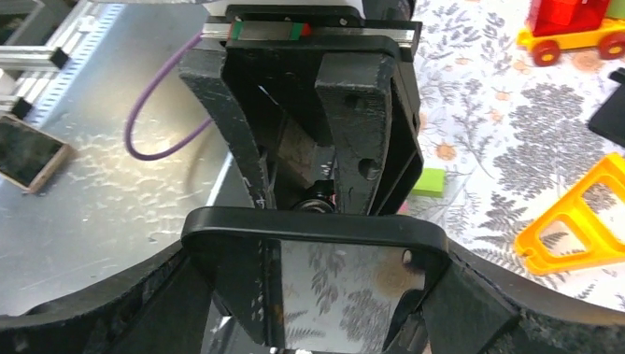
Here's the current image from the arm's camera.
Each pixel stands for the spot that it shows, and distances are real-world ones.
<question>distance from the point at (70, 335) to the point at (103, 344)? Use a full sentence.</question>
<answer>Measured in 3D, the distance from the point at (70, 335) to the point at (103, 344) is 1.0 cm.</answer>
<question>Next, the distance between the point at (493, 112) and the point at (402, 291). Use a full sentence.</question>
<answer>The point at (402, 291) lies at a distance from the point at (493, 112) of about 36.6 cm.</answer>
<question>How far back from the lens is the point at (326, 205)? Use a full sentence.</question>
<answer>The point at (326, 205) has a depth from the camera of 18.0 cm.</answer>
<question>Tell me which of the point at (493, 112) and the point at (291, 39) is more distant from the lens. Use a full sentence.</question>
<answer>Of the pair the point at (493, 112) and the point at (291, 39), the one farther out is the point at (493, 112).</answer>
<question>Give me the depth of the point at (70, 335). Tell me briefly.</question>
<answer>The camera depth at the point at (70, 335) is 6.1 cm.</answer>
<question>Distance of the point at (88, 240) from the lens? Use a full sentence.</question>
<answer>In camera coordinates, the point at (88, 240) has a depth of 47.4 cm.</answer>
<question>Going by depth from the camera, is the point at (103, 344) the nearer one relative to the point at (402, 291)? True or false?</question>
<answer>True</answer>
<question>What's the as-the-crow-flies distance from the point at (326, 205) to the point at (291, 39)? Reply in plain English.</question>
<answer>Straight-line distance, the point at (326, 205) to the point at (291, 39): 7.6 cm.</answer>
